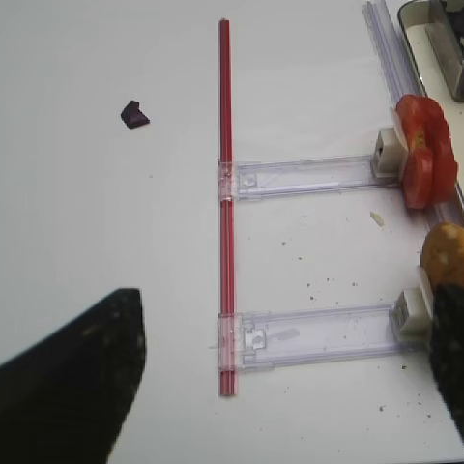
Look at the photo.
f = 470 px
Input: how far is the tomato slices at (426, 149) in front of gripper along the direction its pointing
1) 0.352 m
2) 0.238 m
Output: 2)
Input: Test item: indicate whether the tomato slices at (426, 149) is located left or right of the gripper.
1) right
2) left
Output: 1)
